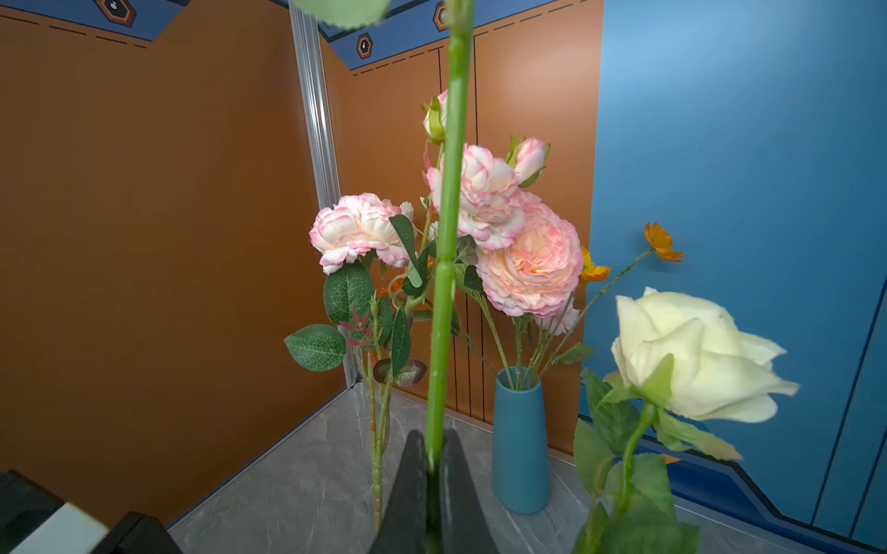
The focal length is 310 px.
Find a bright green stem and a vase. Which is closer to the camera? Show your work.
Bright green stem: at (648, 414), depth ≈ 17.4 cm
Vase: at (522, 485), depth ≈ 50.6 cm
Compare the depths: 17.4 < 50.6
Closer to the camera: bright green stem
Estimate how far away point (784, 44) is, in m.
0.367
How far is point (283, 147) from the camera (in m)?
0.716
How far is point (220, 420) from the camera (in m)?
0.650
